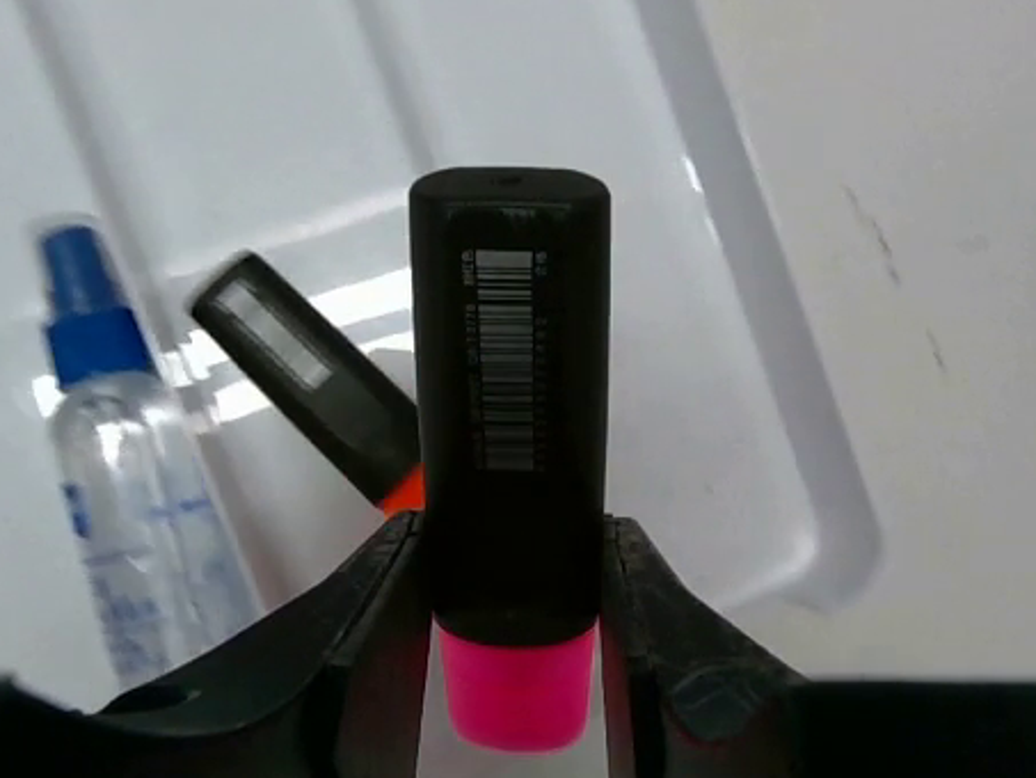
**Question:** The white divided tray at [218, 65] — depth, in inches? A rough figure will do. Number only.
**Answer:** 9

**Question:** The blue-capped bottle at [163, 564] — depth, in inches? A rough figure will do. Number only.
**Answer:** 9

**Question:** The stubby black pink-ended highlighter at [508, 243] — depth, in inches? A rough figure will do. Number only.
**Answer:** 4

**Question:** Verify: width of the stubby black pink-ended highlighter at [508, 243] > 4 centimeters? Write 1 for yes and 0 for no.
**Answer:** 0

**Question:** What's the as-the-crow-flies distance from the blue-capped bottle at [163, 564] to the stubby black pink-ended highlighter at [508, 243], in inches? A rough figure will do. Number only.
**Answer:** 6

